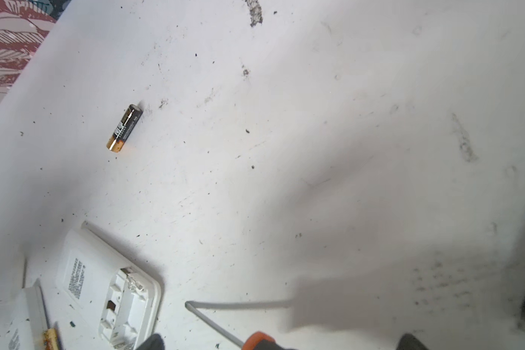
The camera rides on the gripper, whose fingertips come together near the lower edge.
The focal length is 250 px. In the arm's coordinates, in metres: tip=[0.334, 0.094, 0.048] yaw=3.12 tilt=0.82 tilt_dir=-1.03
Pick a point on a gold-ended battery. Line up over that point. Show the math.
Gold-ended battery: pixel (133, 113)
Going straight down, the gripper lands at: (316, 323)
Gap right in the picture ≈ -0.156 m
Gap up in the picture ≈ 0.143 m
Picture right, in the arm's axes = (cos(yaw), sin(yaw)) = (cos(3.12), sin(3.12)) = (-1.000, 0.022)
Picture up, in the arm's axes = (-sin(yaw), cos(yaw)) = (-0.022, -1.000)
Move = gap right · picture right + gap up · picture up = -0.156 · (-1.000, 0.022) + 0.143 · (-0.022, -1.000) = (0.153, -0.146) m
Target = tip + move = (0.334, 0.094) + (0.153, -0.146) = (0.487, -0.052) m
Distance to move = √(0.153² + (-0.146)²) = 0.211 m
Lined up already (within 0.02 m)? 0.211 ≥ 0.02, so no
